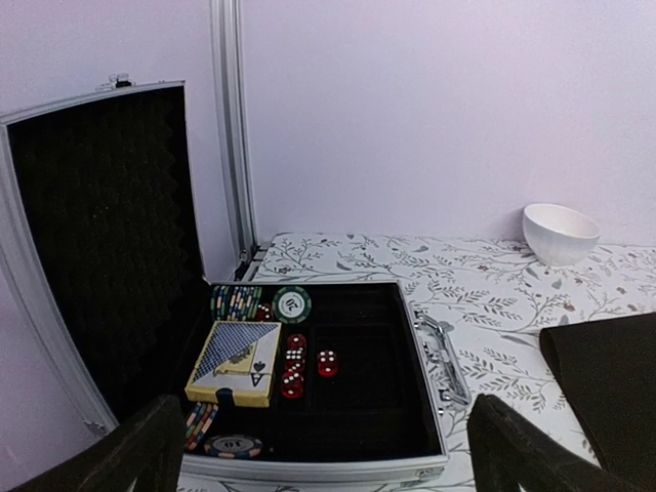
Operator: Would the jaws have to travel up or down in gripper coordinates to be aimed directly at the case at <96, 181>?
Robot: up
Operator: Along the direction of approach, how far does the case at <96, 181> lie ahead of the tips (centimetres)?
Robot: 10 centimetres
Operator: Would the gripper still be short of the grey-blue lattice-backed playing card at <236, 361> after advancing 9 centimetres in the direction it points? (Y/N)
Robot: Y
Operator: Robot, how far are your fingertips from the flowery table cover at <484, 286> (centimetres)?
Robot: 36 centimetres
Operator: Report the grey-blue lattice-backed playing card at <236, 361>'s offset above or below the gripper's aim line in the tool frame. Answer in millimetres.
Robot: down: 113 millimetres
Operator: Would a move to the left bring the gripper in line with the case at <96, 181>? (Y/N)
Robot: Y
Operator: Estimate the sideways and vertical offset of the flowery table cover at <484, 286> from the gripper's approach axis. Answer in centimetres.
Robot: right: 19 centimetres, down: 13 centimetres
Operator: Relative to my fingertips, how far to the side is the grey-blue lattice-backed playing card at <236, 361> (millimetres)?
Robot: left: 72 millimetres
